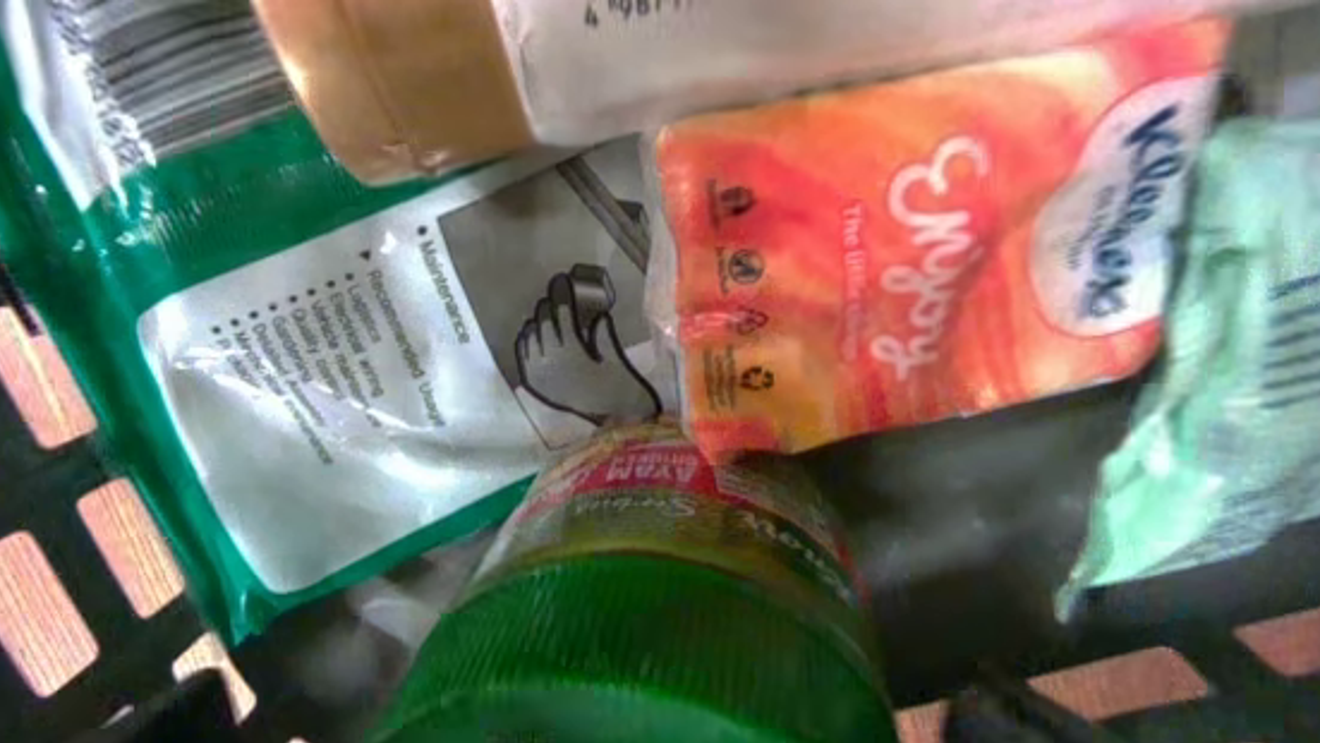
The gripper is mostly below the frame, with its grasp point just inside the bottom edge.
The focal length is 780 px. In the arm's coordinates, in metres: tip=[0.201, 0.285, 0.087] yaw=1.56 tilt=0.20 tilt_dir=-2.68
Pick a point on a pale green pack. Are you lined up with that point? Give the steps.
Pale green pack: at (1242, 360)
Spot straight below the gripper: (588, 710)
Gap right in the image: about 0.085 m
Gap up in the image: about 0.041 m
Image right, in the arm's axes = (cos(yaw), sin(yaw)) = (cos(1.56), sin(1.56)) = (0.011, 1.000)
Image up, in the arm's axes = (-sin(yaw), cos(yaw)) = (-1.000, 0.011)
Move = gap right * image right + gap up * image up = 0.085 * (0.011, 1.000) + 0.041 * (-1.000, 0.011) = (-0.040, 0.085) m
Target = tip + move = (0.201, 0.285) + (-0.040, 0.085) = (0.161, 0.370) m
Length of the move = sqrt((-0.040)^2 + 0.085^2) = 0.094 m
Lined up (within 0.02 m)? 0.094 >= 0.02, so no
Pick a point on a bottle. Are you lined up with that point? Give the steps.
Bottle: at (621, 696)
Spot straight below the gripper: (588, 710)
Gap right in the image: about 0.005 m
Gap up in the image: about 0.015 m
Image right, in the arm's axes = (cos(yaw), sin(yaw)) = (cos(1.56), sin(1.56)) = (0.011, 1.000)
Image up, in the arm's axes = (-sin(yaw), cos(yaw)) = (-1.000, 0.011)
Move = gap right * image right + gap up * image up = 0.005 * (0.011, 1.000) + 0.015 * (-1.000, 0.011) = (-0.015, 0.005) m
Target = tip + move = (0.201, 0.285) + (-0.015, 0.005) = (0.186, 0.290) m
Length of the move = sqrt((-0.015)^2 + 0.005^2) = 0.016 m
Lined up (within 0.02 m)? 0.016 < 0.02, so yes
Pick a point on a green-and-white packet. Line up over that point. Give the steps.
Green-and-white packet: at (307, 411)
Spot straight below the gripper: (588, 710)
Gap right in the image: about -0.058 m
Gap up in the image: about 0.022 m
Image right, in the arm's axes = (cos(yaw), sin(yaw)) = (cos(1.56), sin(1.56)) = (0.011, 1.000)
Image up, in the arm's axes = (-sin(yaw), cos(yaw)) = (-1.000, 0.011)
Move = gap right * image right + gap up * image up = -0.058 * (0.011, 1.000) + 0.022 * (-1.000, 0.011) = (-0.023, -0.058) m
Target = tip + move = (0.201, 0.285) + (-0.023, -0.058) = (0.178, 0.227) m
Length of the move = sqrt((-0.023)^2 + (-0.058)^2) = 0.062 m
Lined up before moving (within 0.02 m)? 0.062 >= 0.02, so no
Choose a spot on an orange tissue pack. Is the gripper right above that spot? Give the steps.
Orange tissue pack: at (928, 240)
Spot straight below the gripper: (588, 710)
Gap right in the image: about 0.041 m
Gap up in the image: about 0.055 m
Image right, in the arm's axes = (cos(yaw), sin(yaw)) = (cos(1.56), sin(1.56)) = (0.011, 1.000)
Image up, in the arm's axes = (-sin(yaw), cos(yaw)) = (-1.000, 0.011)
Move = gap right * image right + gap up * image up = 0.041 * (0.011, 1.000) + 0.055 * (-1.000, 0.011) = (-0.055, 0.042) m
Target = tip + move = (0.201, 0.285) + (-0.055, 0.042) = (0.146, 0.327) m
Length of the move = sqrt((-0.055)^2 + 0.042^2) = 0.069 m
Lined up (within 0.02 m)? 0.069 >= 0.02, so no
